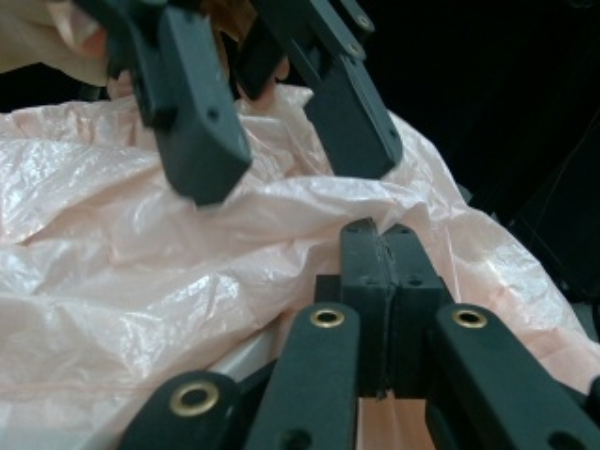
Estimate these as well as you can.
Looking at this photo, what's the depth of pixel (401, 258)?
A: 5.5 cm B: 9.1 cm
B: 9.1 cm
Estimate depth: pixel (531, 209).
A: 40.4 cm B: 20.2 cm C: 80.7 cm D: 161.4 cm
D: 161.4 cm
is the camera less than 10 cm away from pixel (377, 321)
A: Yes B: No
A: Yes
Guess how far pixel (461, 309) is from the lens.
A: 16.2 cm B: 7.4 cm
B: 7.4 cm
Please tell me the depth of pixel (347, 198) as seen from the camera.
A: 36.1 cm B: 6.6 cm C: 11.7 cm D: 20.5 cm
C: 11.7 cm
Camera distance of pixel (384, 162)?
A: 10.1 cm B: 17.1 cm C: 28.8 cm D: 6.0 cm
A: 10.1 cm
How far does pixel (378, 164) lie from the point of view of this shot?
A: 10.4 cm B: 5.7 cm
A: 10.4 cm
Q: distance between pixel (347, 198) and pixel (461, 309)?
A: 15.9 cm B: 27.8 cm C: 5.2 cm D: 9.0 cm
C: 5.2 cm
